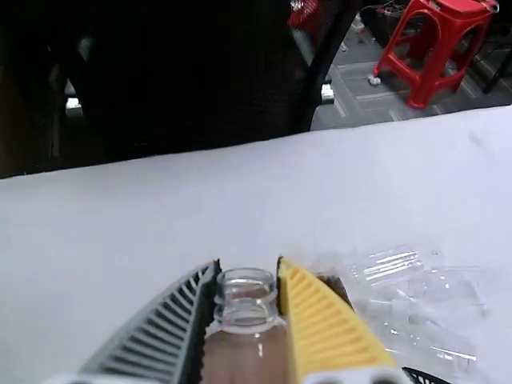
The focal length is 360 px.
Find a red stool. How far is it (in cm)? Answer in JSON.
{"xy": [450, 18], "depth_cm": 156.0}
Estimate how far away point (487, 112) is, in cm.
59.5
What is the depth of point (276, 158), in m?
0.499
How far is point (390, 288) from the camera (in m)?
0.414
